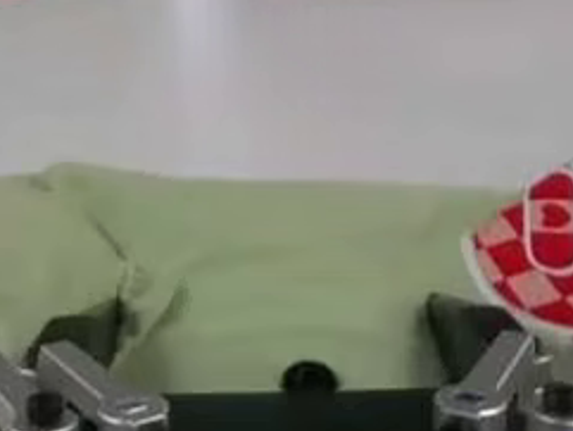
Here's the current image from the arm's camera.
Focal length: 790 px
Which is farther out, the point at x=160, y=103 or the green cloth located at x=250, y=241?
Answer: the point at x=160, y=103
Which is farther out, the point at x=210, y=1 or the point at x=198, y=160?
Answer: the point at x=210, y=1
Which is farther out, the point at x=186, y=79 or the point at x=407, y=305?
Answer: the point at x=186, y=79
